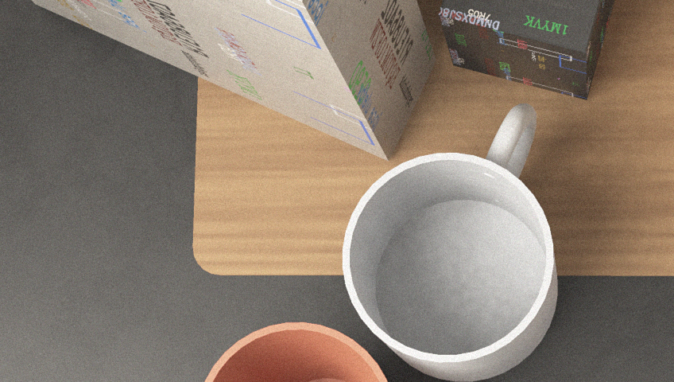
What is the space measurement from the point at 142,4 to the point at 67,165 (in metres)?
0.162

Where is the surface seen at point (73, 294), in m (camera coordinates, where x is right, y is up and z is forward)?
(-0.127, -0.050, 0.931)

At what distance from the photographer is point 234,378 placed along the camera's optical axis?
0.832m

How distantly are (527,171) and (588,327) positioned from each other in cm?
7.9

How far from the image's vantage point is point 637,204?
2.963 feet

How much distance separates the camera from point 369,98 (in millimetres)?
817

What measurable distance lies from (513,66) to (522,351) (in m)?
0.131

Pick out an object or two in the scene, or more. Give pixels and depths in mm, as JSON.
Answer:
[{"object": "mug", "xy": [455, 259], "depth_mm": 905}]

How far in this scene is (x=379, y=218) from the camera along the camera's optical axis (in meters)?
0.858

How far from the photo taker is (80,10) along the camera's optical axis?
906 mm

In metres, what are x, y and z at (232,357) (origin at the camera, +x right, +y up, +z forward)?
(-0.044, -0.070, 0.813)

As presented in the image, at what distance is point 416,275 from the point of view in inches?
35.69

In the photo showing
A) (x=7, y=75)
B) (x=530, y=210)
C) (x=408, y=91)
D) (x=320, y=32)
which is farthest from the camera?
(x=7, y=75)

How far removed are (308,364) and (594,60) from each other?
0.191 metres

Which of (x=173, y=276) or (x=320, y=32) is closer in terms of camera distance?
(x=320, y=32)

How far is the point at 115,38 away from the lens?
944 mm

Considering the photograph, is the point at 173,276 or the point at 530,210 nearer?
the point at 530,210

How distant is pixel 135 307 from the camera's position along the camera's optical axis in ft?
3.039
